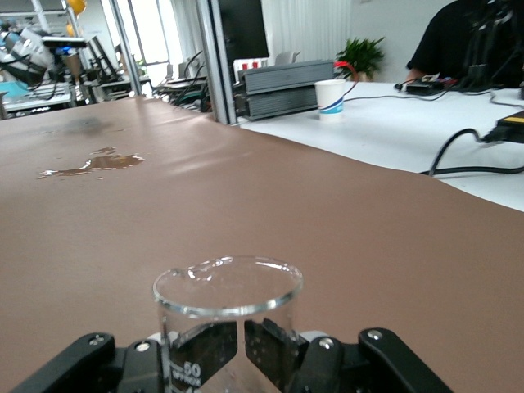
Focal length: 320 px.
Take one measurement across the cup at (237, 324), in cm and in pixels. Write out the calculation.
Real size ≈ 4.6 cm
Endpoints: (160, 324), (292, 324)
Apparent size = 292 − 160 = 132 px
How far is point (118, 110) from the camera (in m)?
1.24
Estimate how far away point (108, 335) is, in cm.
10.4
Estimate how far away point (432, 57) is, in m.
1.11
